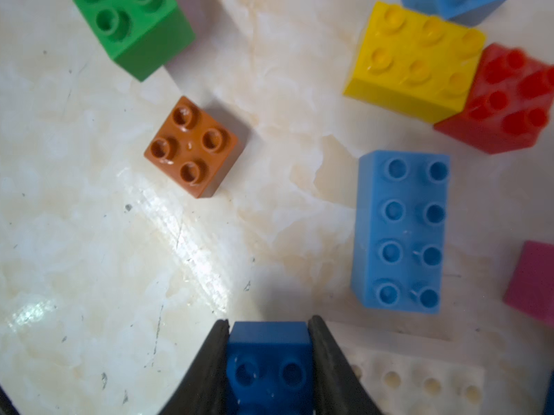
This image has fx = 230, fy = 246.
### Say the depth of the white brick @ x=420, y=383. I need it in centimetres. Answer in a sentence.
The distance from the camera to the white brick @ x=420, y=383 is 10.2 cm.

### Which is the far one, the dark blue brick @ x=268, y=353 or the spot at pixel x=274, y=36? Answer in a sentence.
For the dark blue brick @ x=268, y=353 versus the spot at pixel x=274, y=36, the deeper object is the spot at pixel x=274, y=36.

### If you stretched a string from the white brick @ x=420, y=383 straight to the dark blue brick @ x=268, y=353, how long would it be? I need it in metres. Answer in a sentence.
The segment joining the white brick @ x=420, y=383 and the dark blue brick @ x=268, y=353 has a length of 0.069 m.

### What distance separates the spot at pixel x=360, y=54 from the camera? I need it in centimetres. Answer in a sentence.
The range from the camera to the spot at pixel x=360, y=54 is 10.2 cm.

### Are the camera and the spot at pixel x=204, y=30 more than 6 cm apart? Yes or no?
Yes.

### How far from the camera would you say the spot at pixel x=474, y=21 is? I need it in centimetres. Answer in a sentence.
From the viewpoint of this photo, the spot at pixel x=474, y=21 is 11.3 cm away.

